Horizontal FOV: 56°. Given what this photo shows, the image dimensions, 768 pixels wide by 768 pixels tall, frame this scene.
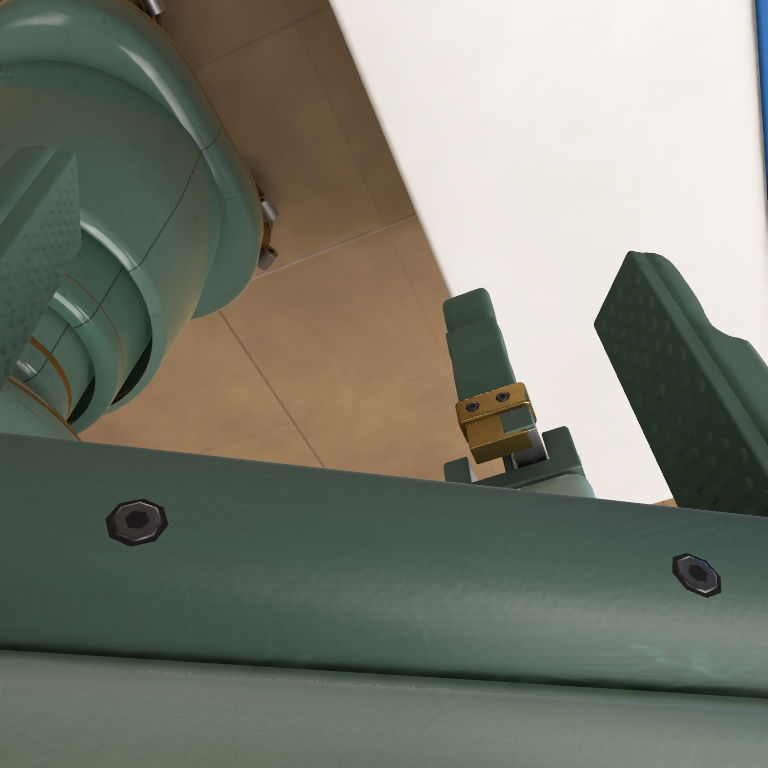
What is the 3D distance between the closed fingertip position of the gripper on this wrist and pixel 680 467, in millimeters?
75

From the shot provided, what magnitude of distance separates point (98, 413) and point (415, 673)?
2.480ft

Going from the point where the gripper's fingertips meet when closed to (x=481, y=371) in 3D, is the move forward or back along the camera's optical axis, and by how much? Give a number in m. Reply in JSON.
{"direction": "forward", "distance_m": 0.117}

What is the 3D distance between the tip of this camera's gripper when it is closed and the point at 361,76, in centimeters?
33.4

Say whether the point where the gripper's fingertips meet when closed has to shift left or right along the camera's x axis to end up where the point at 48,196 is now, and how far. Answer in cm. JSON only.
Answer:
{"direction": "left", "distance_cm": 5.2}

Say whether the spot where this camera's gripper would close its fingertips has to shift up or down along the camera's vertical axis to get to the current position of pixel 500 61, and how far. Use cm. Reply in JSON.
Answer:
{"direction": "up", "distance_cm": 16.7}

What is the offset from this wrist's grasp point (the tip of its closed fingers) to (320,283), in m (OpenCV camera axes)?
(-0.115, -0.162, 1.217)

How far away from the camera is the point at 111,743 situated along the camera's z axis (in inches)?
1.78

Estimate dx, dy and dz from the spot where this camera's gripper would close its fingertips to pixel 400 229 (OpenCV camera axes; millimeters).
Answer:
(34, -250, 1153)

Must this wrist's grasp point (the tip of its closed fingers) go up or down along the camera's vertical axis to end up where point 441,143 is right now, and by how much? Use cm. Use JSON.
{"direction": "up", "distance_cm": 12.8}

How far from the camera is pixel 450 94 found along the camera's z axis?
45.0cm

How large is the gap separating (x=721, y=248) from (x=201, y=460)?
545 mm

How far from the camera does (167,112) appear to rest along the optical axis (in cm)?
89.2

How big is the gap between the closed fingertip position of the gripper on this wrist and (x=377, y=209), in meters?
1.160

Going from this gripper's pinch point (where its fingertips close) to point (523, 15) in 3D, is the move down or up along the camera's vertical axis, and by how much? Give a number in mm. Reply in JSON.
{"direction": "up", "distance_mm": 187}

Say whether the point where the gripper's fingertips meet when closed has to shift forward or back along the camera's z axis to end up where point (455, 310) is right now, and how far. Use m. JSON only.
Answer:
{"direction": "forward", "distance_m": 0.157}

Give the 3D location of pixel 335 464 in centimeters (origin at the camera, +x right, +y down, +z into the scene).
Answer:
(-11.3, 18.7, 167.9)

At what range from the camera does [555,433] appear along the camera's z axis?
25.1 centimetres

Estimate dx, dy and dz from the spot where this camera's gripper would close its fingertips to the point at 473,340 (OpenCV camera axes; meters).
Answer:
(0.040, 0.011, 0.132)

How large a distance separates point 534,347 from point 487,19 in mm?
249
